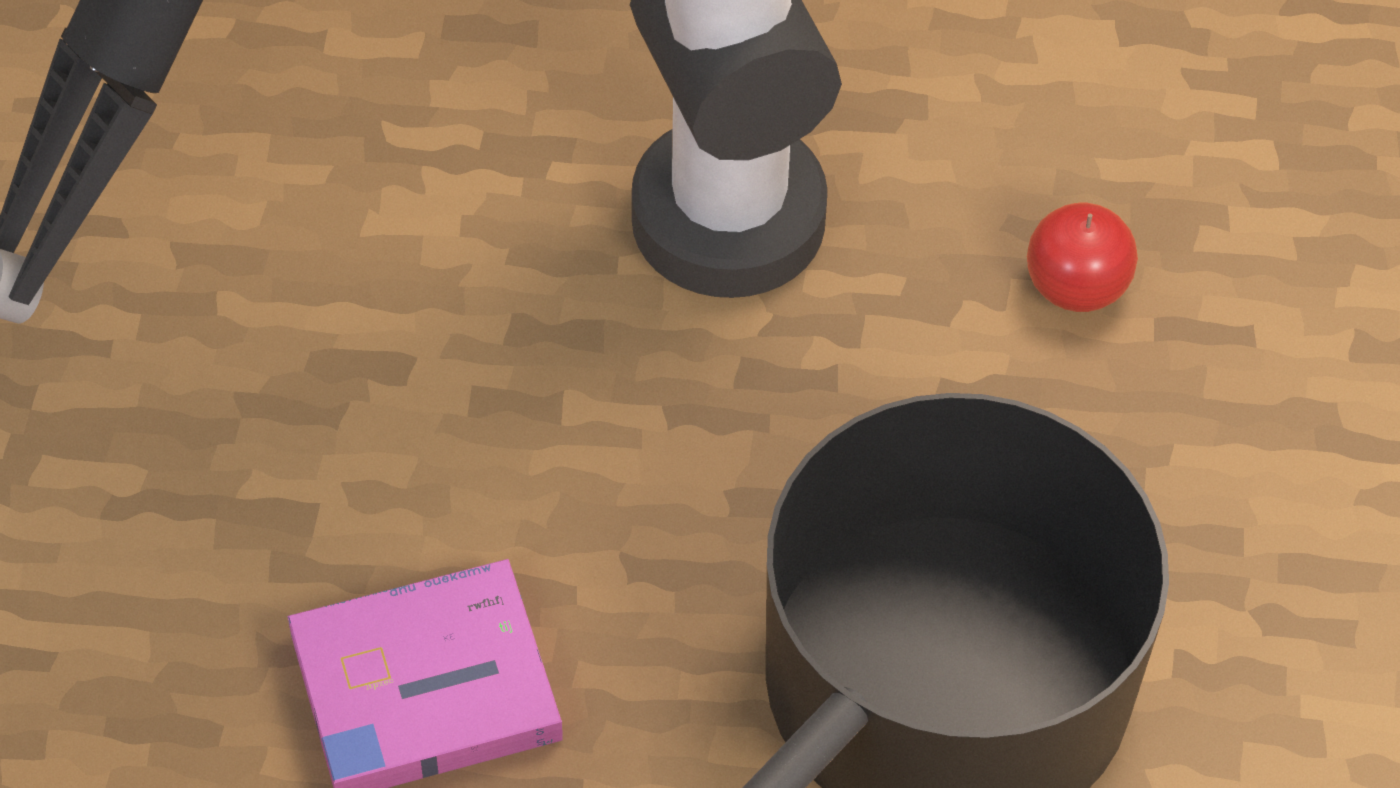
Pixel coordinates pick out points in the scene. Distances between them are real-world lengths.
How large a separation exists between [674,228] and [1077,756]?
15.83 inches

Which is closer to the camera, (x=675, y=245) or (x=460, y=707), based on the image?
(x=460, y=707)

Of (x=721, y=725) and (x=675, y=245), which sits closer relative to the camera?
(x=721, y=725)

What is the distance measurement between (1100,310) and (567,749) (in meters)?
0.410

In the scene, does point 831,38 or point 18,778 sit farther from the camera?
point 831,38

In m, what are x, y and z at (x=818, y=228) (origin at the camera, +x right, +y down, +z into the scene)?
(0.067, -0.094, 1.781)

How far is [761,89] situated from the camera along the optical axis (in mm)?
1648

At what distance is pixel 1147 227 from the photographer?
1.820 metres

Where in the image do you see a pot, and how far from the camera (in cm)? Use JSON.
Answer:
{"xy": [958, 601], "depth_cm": 167.1}

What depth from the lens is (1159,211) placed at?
1.826m

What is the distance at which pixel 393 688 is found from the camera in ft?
5.303

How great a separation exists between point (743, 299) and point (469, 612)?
265mm

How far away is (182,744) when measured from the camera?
1.621 meters

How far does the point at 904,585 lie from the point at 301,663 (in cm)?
32.2

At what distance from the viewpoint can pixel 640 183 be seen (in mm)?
1788

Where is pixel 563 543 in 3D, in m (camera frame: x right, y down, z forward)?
(-0.074, 0.081, 1.693)

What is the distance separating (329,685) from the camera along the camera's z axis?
1617 millimetres

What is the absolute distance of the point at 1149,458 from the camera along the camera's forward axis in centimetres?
172.9
